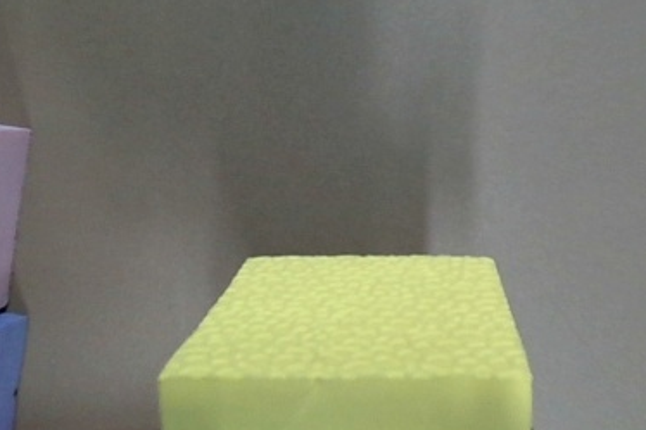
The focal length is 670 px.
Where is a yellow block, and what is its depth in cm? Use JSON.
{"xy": [346, 404], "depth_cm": 10.6}
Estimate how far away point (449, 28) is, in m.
0.23
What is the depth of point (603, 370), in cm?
24.2
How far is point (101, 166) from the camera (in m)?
0.23
